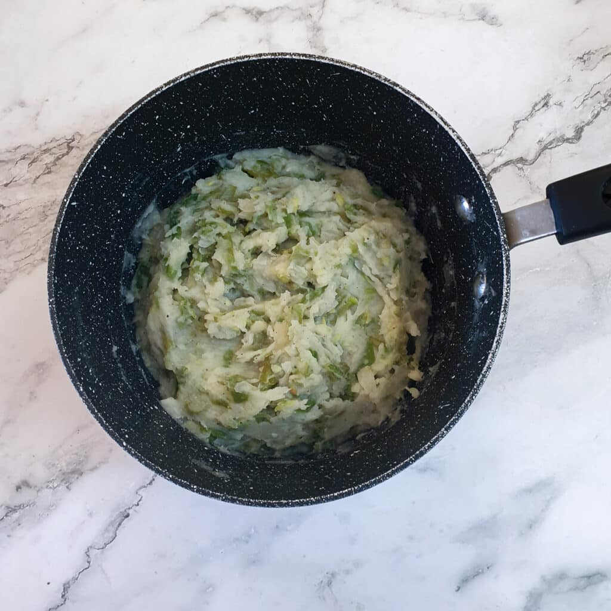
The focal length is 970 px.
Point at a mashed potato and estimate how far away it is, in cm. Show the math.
Pixel: (281, 302)
Endpoints: (240, 449), (321, 160)
Size in pixels = √((321 - 240)² + (449 - 160)²) = 300 px
Actual size ≈ 13.9 cm
Distance from the camera = focal length × actual size / size in pixels = 970 × 13.9 / 300 = 44.9 cm
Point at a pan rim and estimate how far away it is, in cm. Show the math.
Pixel: (348, 488)
Endpoints: (47, 290), (509, 279)
Size in pixels = √((509 - 47)² + (290 - 279)²) = 462 px
Actual size ≈ 19.5 cm
Distance from the camera = focal length × actual size / size in pixels = 970 × 19.5 / 462 = 40.9 cm
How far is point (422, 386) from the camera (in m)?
0.447
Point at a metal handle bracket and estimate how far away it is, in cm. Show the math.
Pixel: (529, 223)
Endpoints: (507, 232), (553, 213)
Size in pixels = √((553 - 507)² + (232 - 213)²) = 50 px
Actual size ≈ 2.0 cm
Distance from the camera = focal length × actual size / size in pixels = 970 × 2.0 / 50 = 38.8 cm
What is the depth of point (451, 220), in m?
0.444
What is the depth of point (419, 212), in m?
0.463
